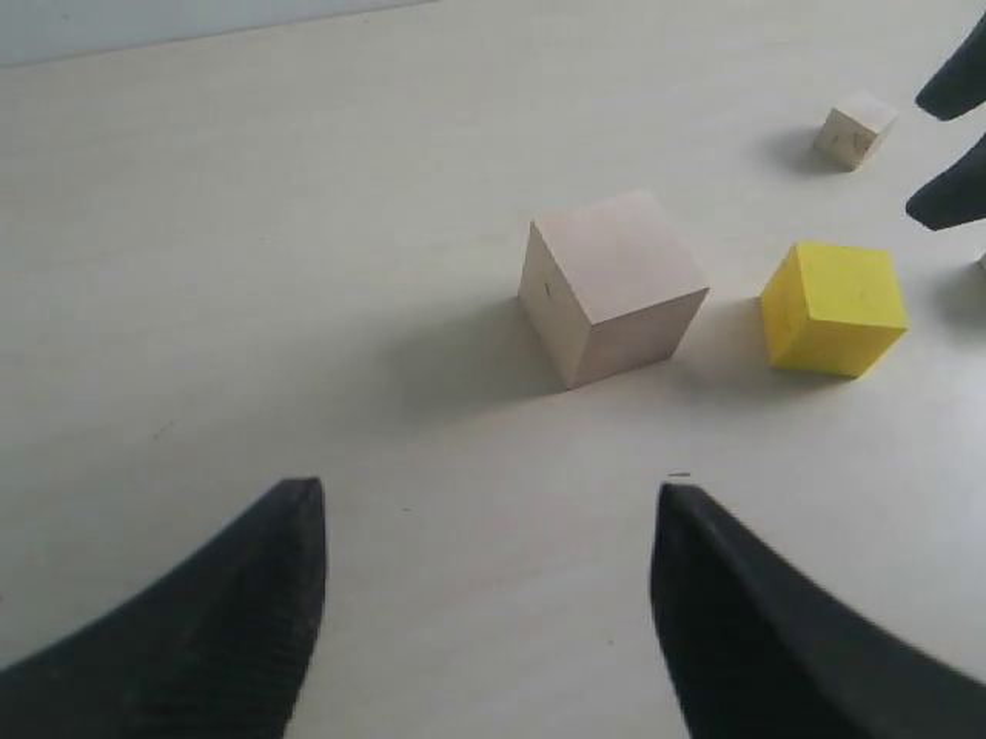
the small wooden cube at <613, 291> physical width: 11 cm
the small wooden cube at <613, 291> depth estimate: 43 cm
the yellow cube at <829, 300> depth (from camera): 46 cm
